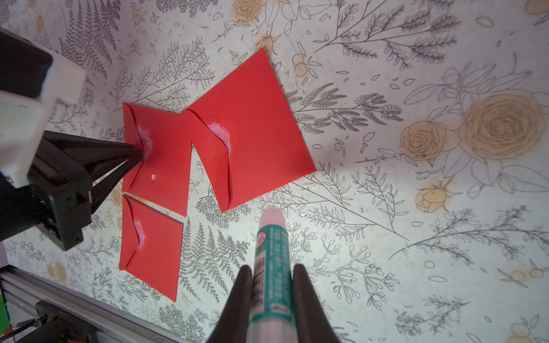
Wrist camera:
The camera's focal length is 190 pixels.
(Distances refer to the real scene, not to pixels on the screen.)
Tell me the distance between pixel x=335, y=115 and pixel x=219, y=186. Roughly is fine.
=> 126 millimeters
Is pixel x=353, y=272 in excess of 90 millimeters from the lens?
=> yes
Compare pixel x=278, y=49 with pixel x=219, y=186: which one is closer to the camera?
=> pixel x=278, y=49
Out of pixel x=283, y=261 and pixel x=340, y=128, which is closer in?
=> pixel x=283, y=261
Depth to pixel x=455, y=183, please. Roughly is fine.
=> 128 millimeters
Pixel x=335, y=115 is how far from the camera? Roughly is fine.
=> 151 millimeters
